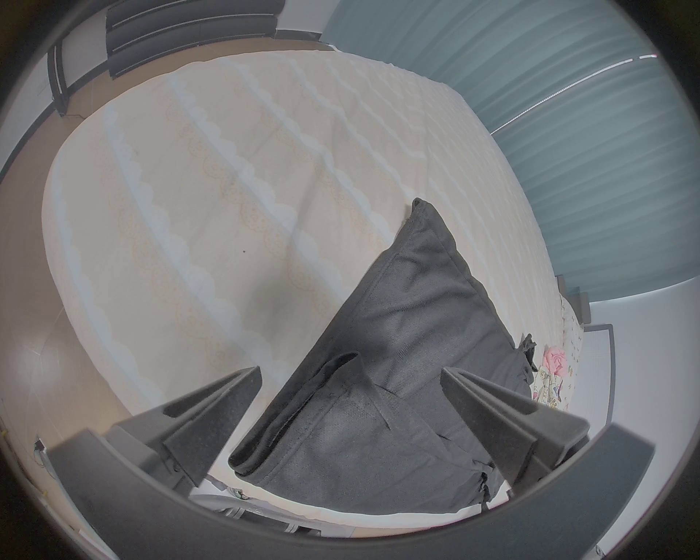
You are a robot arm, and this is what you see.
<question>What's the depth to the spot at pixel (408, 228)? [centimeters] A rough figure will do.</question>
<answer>~18 centimeters.</answer>
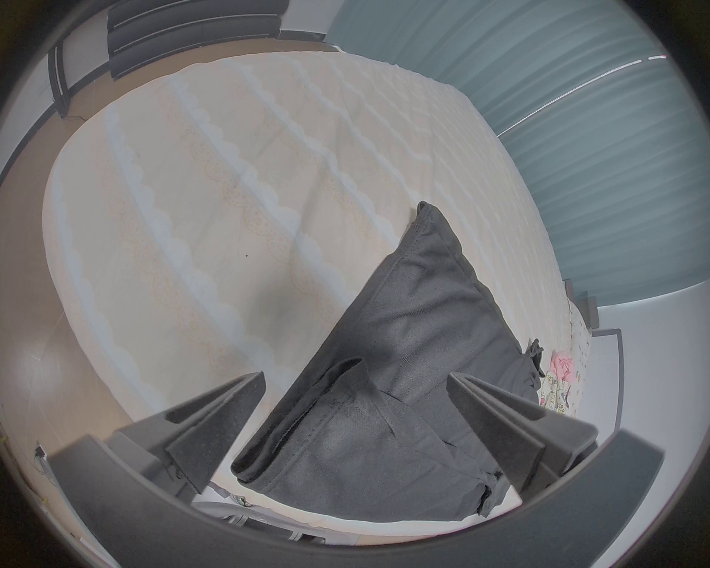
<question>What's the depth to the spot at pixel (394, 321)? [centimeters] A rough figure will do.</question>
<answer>~16 centimeters.</answer>
